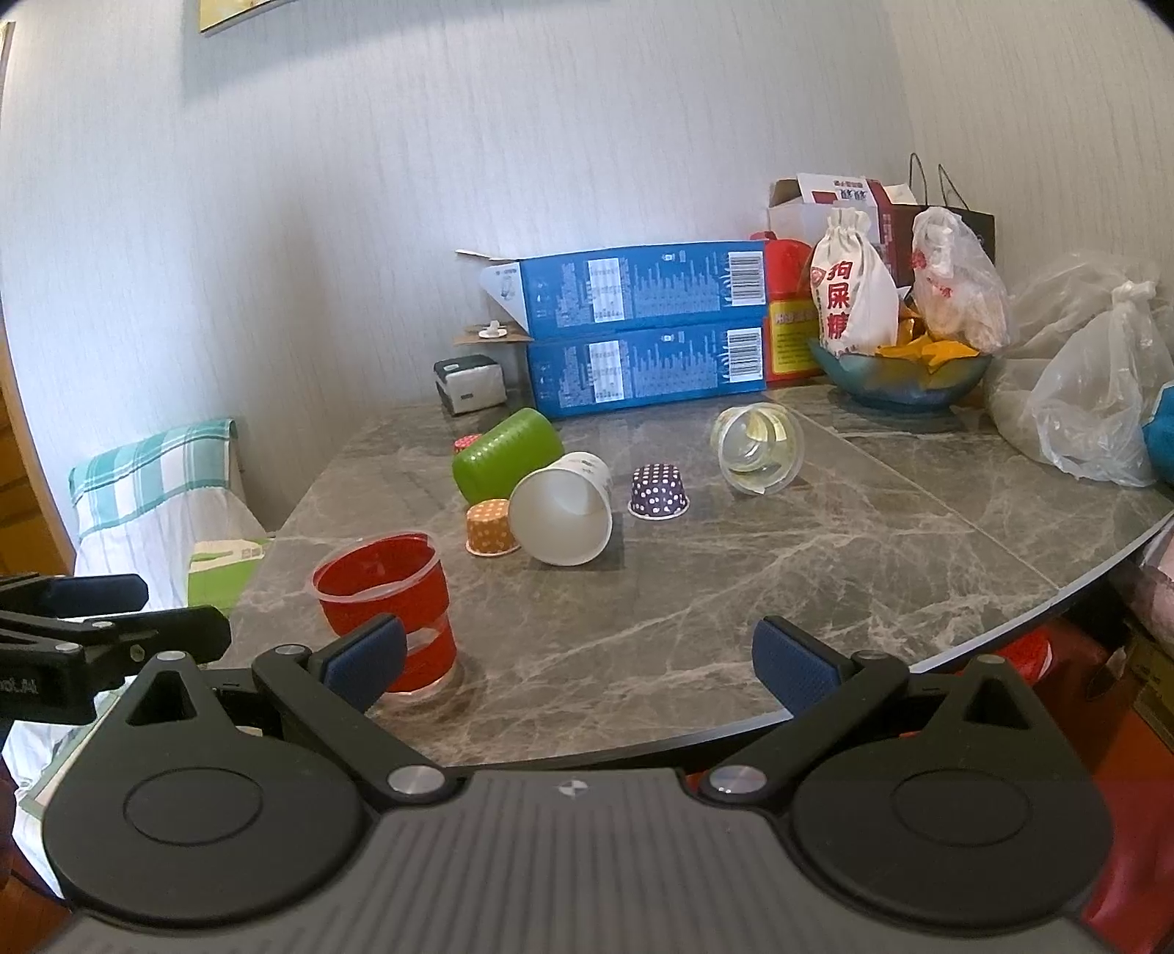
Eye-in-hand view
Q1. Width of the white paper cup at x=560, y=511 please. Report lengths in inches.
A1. 2.7

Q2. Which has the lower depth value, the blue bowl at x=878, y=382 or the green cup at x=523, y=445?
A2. green cup

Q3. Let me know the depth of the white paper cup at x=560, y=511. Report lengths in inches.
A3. 14.6

